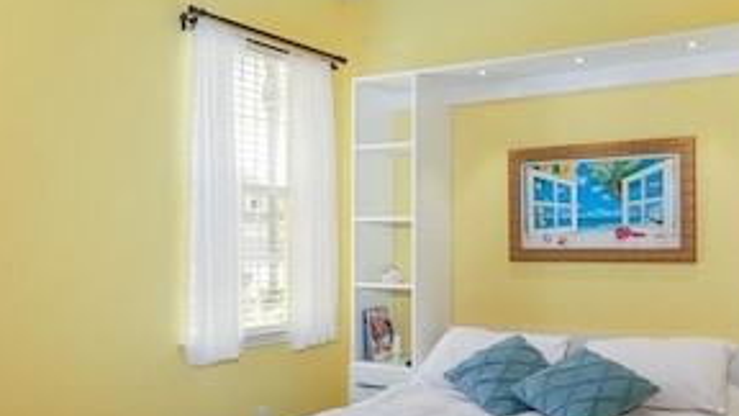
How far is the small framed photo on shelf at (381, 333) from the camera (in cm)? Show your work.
Opposite edges: (376, 306), (380, 362)
Physical size ≈ 30.5 cm
Size in the image = √((380 − 376)² + (362 − 306)²) = 56 px
Focal length ≈ 750 px
Distance = focal length × physical size ÷ size in the image = 750 × 30.5 ÷ 56 = 408.5 cm
